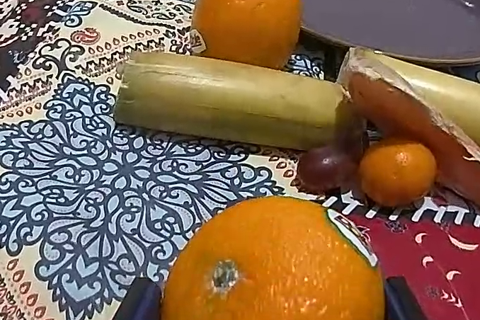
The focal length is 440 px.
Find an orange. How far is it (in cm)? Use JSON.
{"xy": [271, 306], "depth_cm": 9.4}
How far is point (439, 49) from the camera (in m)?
0.267
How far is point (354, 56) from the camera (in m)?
0.167
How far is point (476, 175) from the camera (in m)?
0.173
